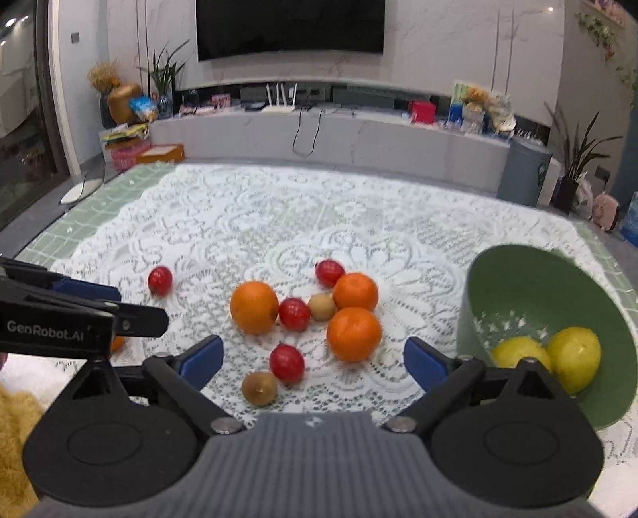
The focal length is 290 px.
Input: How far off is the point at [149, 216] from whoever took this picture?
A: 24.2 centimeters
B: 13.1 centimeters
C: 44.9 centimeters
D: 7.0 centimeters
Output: C
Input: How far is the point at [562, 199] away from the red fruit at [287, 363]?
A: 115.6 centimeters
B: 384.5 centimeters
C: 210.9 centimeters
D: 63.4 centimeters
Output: C
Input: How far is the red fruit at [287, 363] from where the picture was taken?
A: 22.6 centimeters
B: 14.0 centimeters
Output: A
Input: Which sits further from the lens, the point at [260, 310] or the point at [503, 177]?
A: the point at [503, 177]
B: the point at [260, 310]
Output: A
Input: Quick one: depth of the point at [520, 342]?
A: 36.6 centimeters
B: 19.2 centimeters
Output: B
